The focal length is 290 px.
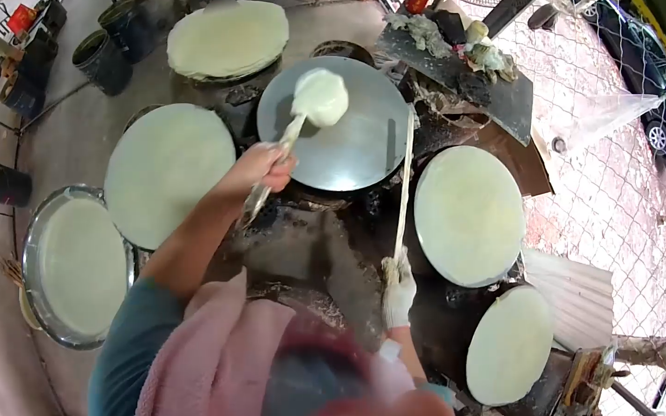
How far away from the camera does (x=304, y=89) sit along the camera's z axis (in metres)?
0.48

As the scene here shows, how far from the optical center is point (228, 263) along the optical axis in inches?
53.74

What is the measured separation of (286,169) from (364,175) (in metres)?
0.31

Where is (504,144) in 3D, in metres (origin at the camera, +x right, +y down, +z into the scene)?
(1.007, -0.388, 1.441)

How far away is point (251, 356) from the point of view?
0.762 ft

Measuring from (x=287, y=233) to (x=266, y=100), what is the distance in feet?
2.67

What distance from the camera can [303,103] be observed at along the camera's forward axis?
0.48 meters

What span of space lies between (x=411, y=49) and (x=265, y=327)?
0.86 metres

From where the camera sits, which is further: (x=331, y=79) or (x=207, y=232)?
(x=331, y=79)

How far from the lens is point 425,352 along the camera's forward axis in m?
0.93

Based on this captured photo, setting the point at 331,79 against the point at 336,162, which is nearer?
the point at 331,79

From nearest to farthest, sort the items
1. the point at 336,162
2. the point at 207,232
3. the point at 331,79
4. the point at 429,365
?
the point at 207,232, the point at 331,79, the point at 336,162, the point at 429,365

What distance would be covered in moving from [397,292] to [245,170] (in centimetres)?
37.3

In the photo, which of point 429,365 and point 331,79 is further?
point 429,365

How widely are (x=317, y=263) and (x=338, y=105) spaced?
98.9 centimetres

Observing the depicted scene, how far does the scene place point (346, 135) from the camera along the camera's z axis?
0.68 meters

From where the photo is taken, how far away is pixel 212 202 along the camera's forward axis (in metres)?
0.37

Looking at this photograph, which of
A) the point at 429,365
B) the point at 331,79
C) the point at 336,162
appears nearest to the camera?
the point at 331,79

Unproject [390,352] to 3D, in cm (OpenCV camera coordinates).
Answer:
(5.8, 14.3, 25.5)

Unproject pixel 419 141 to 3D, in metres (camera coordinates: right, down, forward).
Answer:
(0.328, -0.256, 1.040)

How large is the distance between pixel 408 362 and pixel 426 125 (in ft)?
2.57

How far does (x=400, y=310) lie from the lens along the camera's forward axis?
21.11 inches

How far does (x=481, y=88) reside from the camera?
2.512 feet
